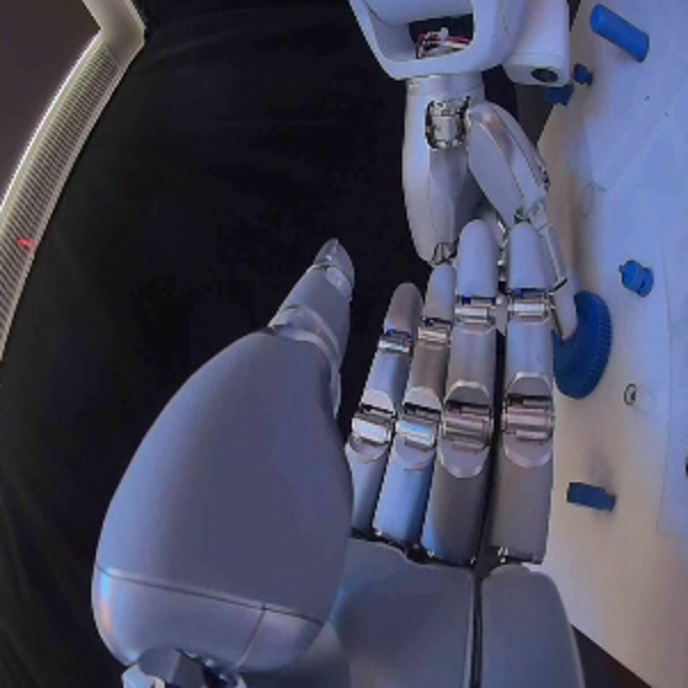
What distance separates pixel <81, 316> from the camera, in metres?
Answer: 0.731 metres.
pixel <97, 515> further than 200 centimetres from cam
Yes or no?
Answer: No.
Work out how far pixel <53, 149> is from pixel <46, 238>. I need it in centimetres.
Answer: 30.5 centimetres.
